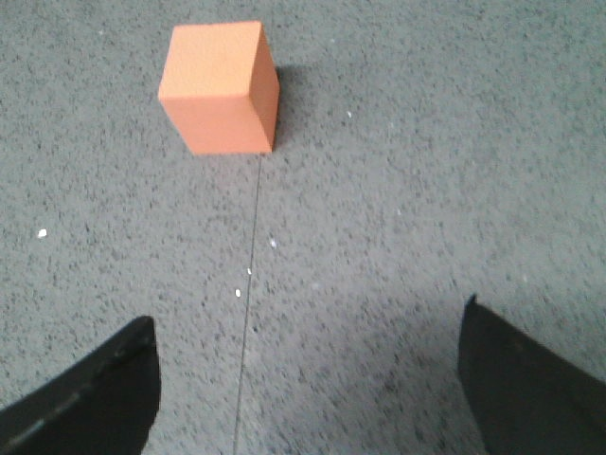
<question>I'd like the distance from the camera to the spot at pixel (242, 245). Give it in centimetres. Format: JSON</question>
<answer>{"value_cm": 30}</answer>
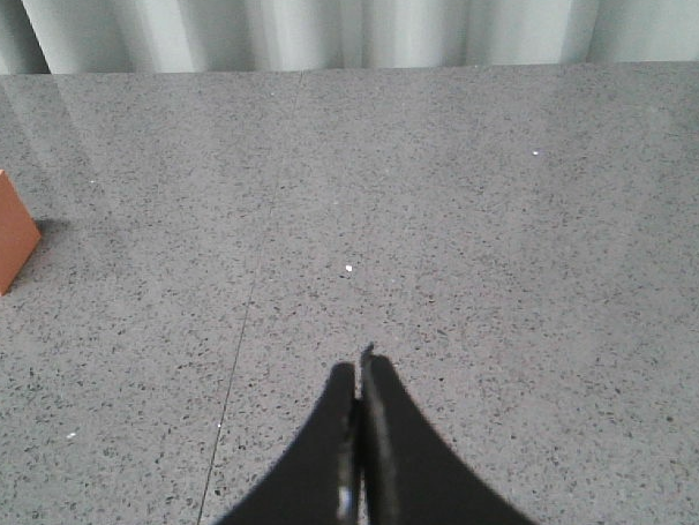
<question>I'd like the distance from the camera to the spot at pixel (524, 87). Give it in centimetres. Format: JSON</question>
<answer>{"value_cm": 57}</answer>
